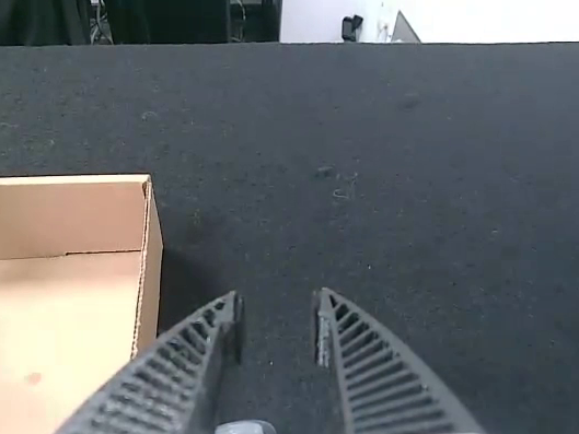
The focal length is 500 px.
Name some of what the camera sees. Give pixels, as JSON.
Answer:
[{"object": "white wall", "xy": [455, 0]}]

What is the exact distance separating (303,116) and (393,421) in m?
0.30

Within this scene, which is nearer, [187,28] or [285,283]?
[285,283]

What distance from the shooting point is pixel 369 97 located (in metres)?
0.39

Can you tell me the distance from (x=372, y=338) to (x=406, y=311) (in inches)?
6.00

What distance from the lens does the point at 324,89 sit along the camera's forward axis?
392 mm

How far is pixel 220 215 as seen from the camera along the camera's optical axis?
11.85 inches

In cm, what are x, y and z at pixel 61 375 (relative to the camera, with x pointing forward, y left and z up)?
(23.2, 10.7, -7.4)

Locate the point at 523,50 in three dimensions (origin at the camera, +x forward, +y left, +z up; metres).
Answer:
(0.439, -0.205, 0.145)

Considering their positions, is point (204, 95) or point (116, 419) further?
point (204, 95)

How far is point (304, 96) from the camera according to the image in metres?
0.39

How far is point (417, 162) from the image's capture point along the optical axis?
0.34 m

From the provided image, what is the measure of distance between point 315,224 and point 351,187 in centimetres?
4.1

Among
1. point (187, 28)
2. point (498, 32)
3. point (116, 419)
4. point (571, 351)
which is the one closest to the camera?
point (116, 419)

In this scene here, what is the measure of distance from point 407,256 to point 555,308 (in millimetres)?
80

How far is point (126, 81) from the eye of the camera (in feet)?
1.30

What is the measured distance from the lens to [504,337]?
0.829 feet

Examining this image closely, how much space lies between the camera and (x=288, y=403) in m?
0.22
